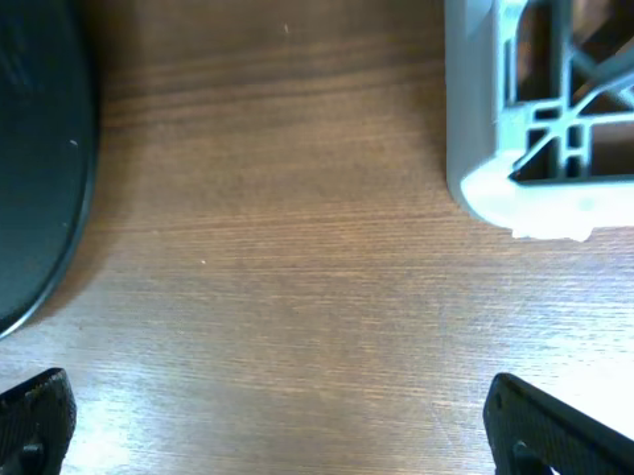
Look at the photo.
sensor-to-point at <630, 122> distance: 213 millimetres.
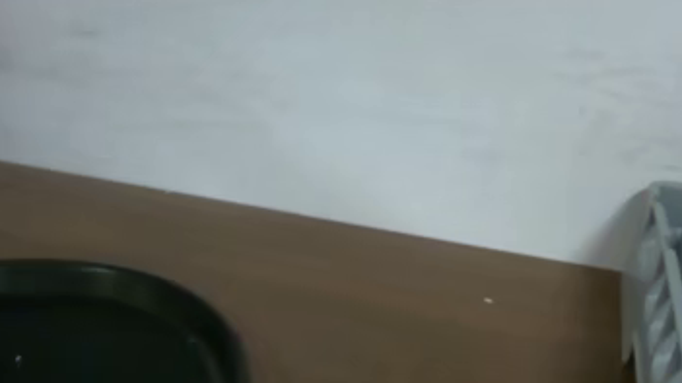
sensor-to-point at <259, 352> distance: 467 millimetres.
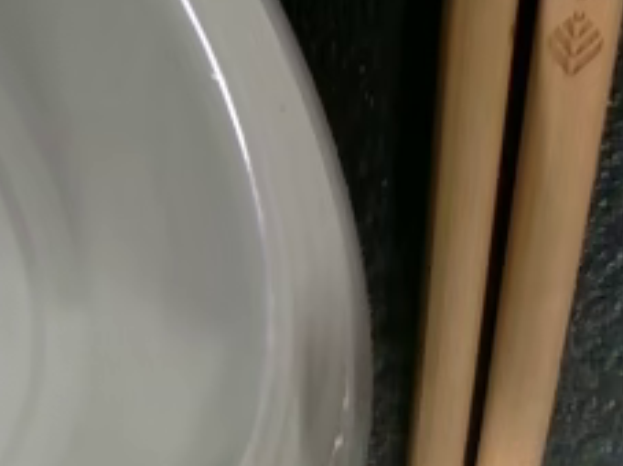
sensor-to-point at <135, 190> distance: 94 millimetres.
